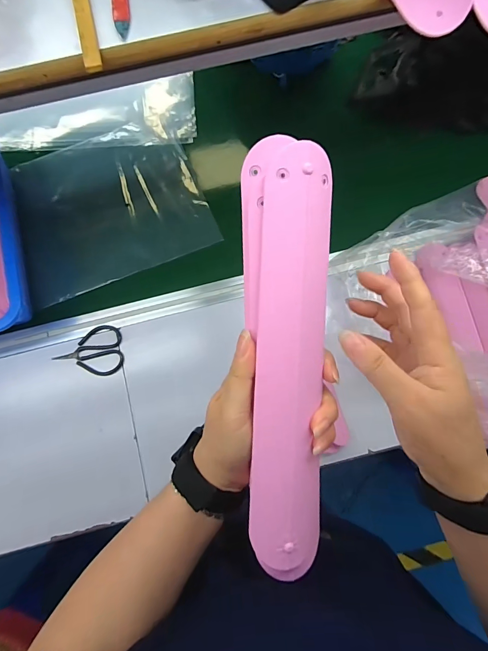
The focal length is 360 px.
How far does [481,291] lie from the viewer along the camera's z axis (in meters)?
0.588

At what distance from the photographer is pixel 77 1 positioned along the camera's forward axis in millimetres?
276

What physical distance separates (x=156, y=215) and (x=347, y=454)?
1.720 feet

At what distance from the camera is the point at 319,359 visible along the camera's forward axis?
0.885 ft

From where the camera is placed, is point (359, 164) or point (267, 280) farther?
point (359, 164)

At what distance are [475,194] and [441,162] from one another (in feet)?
0.472

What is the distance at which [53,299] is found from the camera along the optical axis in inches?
24.45

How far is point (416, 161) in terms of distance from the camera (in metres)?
0.766

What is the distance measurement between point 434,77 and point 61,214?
0.757 metres

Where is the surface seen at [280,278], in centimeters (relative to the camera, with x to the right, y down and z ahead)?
(2.5, -3.4, 24.9)

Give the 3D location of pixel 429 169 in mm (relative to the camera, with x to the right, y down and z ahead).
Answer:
(396, -337, 768)

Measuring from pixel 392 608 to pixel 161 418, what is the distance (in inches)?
16.14

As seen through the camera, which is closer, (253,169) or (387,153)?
(253,169)

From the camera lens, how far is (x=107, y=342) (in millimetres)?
595

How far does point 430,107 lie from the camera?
0.702m

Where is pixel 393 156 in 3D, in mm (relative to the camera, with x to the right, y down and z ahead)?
(321, -366, 767)

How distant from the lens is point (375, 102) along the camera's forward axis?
70.8 centimetres

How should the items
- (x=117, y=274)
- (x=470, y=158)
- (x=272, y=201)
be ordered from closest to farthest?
(x=272, y=201), (x=117, y=274), (x=470, y=158)

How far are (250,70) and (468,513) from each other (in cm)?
78.9

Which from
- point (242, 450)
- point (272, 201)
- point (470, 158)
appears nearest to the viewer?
point (272, 201)

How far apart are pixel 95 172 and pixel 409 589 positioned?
750 mm

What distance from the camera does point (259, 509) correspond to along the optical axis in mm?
272
